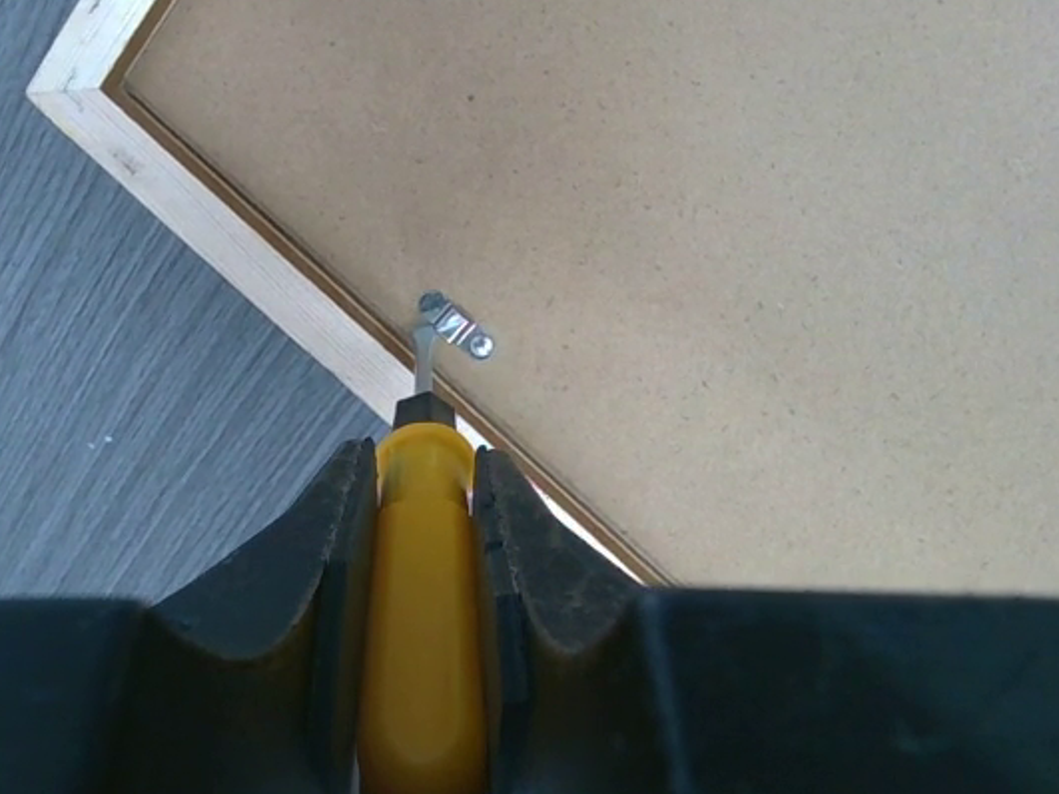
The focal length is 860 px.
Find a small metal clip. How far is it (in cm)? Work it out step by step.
Pixel: (457, 328)
Edge pixels: (421, 296), (487, 357)
Apparent size = √((487 − 421)² + (357 − 296)²) = 90 px
Actual size ≈ 2.2 cm
Distance = focal length × actual size / apparent size = 860 × 2.2 / 90 = 21.0 cm
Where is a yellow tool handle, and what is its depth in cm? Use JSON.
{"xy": [421, 747], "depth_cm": 8.6}
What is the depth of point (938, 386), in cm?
19.8
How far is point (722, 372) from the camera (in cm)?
20.7
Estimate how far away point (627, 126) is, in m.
0.194
